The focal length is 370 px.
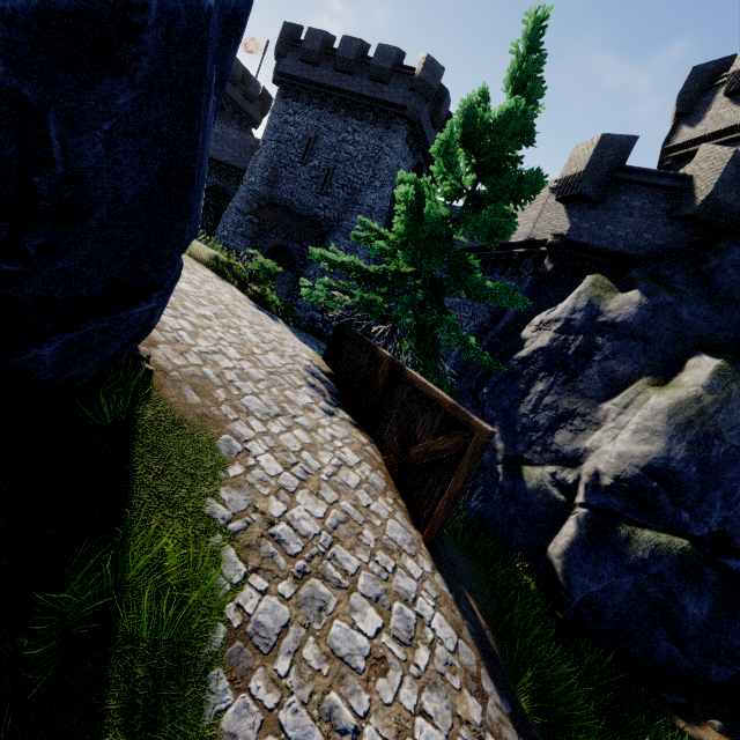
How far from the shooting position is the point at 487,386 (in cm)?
1064

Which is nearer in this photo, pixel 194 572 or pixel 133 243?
pixel 133 243

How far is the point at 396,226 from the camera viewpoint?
8.80m

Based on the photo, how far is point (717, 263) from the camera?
10.2 m

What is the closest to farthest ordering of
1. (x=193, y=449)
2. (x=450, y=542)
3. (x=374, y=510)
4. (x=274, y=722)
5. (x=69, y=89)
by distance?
1. (x=69, y=89)
2. (x=274, y=722)
3. (x=193, y=449)
4. (x=374, y=510)
5. (x=450, y=542)

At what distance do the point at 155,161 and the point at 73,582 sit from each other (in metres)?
3.14

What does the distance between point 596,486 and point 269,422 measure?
6999 mm

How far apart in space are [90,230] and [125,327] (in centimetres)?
119

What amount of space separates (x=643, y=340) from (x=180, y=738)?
11279 millimetres

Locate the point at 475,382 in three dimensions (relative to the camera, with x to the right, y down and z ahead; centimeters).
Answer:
(322, 37, 1125)

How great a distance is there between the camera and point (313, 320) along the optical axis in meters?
23.8

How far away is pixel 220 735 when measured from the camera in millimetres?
2648

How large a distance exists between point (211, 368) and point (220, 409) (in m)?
0.97

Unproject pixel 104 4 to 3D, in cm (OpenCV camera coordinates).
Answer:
(-114, -158, 159)

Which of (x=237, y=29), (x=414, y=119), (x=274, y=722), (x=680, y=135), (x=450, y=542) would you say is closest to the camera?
(x=274, y=722)

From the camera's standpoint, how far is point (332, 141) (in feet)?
79.0

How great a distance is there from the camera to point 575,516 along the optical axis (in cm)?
792

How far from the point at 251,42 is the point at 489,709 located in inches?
1926

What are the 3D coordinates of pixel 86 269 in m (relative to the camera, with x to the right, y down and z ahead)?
(-1.81, -0.64, 2.37)

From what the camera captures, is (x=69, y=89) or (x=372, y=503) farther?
(x=372, y=503)

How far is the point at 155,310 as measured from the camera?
3441mm

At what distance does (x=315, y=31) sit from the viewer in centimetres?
2298

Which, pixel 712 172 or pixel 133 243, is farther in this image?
pixel 712 172
